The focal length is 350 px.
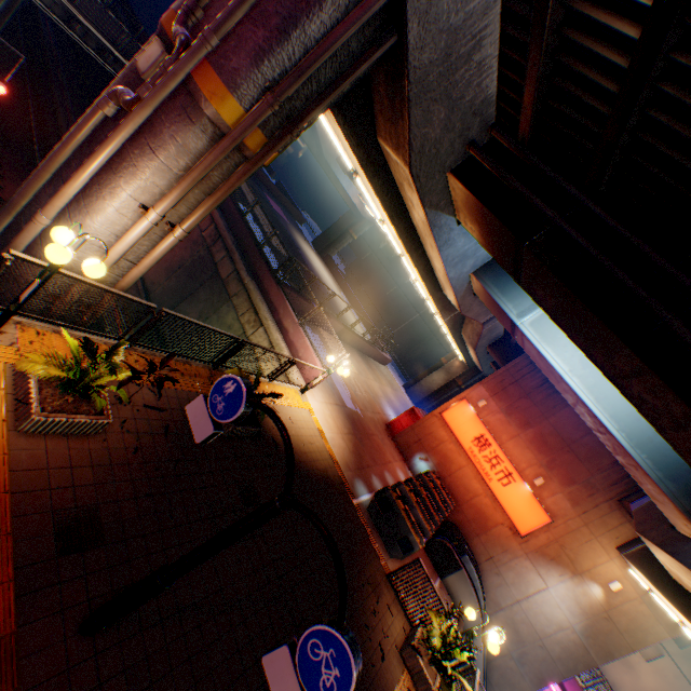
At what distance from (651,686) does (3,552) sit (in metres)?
49.2

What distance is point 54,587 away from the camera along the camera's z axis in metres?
4.06

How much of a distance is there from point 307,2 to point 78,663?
8.67 meters

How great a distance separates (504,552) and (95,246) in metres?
19.7

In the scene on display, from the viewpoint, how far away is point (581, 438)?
16.3 metres

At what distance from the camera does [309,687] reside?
2.87m

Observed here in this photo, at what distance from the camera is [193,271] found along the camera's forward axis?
18266 mm

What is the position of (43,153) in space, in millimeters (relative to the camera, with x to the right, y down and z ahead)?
(-18956, -12038, 21703)

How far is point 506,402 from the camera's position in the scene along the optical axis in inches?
709

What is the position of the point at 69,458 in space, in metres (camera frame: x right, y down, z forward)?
(-4.03, 1.65, 5.05)

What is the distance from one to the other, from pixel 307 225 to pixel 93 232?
53.4 m

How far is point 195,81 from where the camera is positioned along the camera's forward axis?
17.2ft

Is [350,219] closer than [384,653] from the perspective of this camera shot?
No

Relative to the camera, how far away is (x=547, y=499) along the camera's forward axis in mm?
16312

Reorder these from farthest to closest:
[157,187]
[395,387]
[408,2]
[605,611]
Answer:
[395,387], [605,611], [157,187], [408,2]

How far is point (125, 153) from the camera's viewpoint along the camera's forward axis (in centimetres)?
573

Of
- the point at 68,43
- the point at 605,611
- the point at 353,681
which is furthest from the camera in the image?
the point at 68,43

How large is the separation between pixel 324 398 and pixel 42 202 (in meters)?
10.9

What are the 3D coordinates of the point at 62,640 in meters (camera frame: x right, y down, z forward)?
(-3.16, 3.29, 3.85)

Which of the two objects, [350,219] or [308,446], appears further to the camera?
[350,219]

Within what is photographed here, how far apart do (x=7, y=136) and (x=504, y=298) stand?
2817cm

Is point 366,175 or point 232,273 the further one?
point 232,273

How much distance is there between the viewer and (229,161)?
6.00 meters
